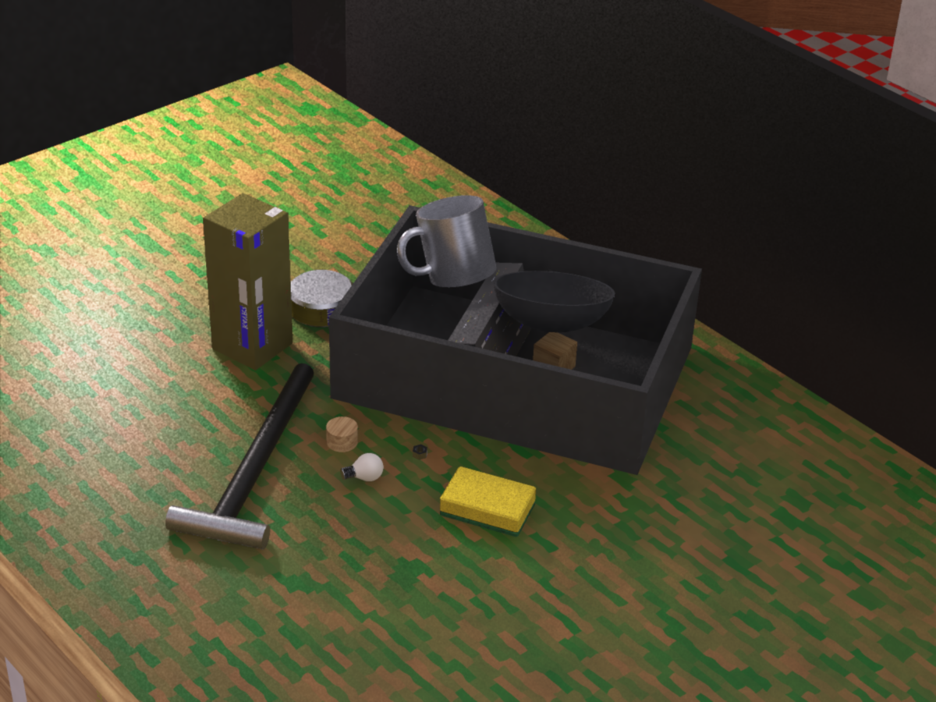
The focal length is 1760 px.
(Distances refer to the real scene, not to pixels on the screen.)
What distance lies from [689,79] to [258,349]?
2.180 ft

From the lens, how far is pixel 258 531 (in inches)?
73.89

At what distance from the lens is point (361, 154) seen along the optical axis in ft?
8.375

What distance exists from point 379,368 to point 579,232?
63.1cm

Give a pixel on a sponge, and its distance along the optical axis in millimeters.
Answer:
[487,501], 1923 millimeters

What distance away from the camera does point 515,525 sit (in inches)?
75.09

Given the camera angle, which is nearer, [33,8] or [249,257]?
[249,257]

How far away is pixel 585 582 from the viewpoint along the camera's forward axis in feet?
6.123

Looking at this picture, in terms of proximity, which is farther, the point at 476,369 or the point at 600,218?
the point at 600,218

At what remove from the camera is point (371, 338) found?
202.4cm

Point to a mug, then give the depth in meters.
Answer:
(452, 242), 2.107 meters

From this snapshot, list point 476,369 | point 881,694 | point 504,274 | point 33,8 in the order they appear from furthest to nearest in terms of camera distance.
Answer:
point 33,8 → point 504,274 → point 476,369 → point 881,694

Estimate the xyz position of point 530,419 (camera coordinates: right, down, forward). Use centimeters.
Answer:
(7.2, 7.8, 201.3)

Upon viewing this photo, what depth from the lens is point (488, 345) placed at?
2072mm

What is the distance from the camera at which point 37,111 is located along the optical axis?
2497mm

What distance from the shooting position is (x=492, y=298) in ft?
6.920

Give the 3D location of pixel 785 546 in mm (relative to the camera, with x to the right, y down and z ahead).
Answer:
(347, 214, 1920)

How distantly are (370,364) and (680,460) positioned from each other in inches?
14.80

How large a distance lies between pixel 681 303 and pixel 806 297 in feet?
0.901
